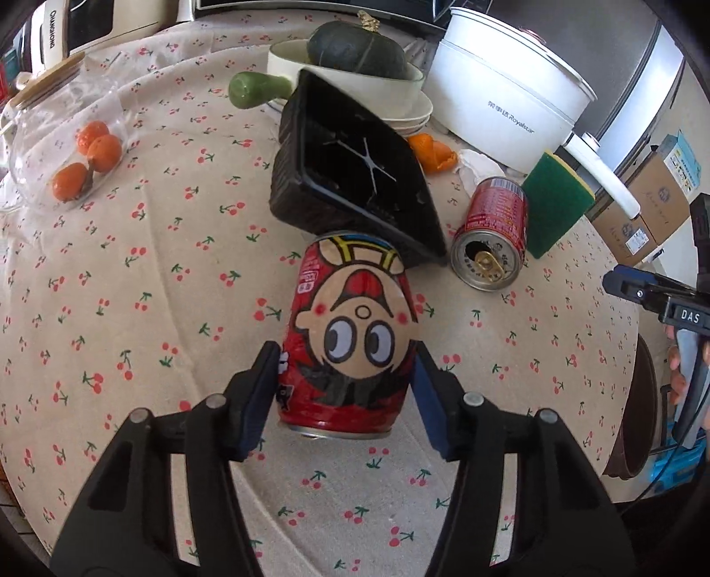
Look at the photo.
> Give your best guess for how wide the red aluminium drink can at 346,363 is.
4.9 cm
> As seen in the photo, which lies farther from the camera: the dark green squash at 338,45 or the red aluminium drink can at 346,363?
the dark green squash
